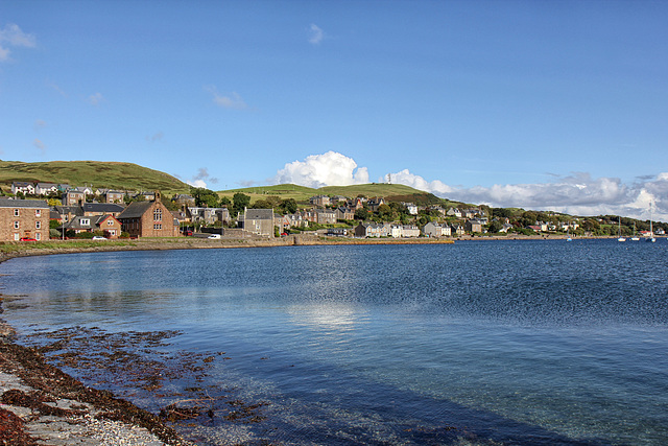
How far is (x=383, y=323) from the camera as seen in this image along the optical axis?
914 inches

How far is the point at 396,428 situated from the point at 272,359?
264 inches

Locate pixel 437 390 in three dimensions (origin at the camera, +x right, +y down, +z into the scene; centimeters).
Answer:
(282, 453, 1327)

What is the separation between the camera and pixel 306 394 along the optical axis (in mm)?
12953

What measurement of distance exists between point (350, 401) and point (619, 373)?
863cm

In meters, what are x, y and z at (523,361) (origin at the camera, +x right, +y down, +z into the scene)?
(6.29, 4.61, 16.23)

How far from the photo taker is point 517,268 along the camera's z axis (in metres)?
56.3

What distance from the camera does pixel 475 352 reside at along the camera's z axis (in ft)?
57.3

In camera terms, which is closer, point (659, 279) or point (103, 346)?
point (103, 346)

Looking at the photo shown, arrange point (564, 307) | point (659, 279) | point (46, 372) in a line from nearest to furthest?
point (46, 372) → point (564, 307) → point (659, 279)

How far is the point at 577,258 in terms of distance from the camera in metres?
79.3

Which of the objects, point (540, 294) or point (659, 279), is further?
point (659, 279)

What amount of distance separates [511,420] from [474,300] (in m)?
20.2

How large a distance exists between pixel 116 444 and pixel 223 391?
13.7 ft

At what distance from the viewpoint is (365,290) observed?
121 feet

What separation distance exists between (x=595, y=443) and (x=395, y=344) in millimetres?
9155

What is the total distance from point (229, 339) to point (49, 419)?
9.64 m

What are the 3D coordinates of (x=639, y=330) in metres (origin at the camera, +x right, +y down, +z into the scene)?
(13.15, 4.63, 21.06)

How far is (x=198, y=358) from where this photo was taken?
16453 millimetres

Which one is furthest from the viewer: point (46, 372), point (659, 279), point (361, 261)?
point (361, 261)

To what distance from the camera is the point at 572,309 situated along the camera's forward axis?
88.6 ft

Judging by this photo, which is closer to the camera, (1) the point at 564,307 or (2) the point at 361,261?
(1) the point at 564,307

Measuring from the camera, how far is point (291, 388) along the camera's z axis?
13.4 m
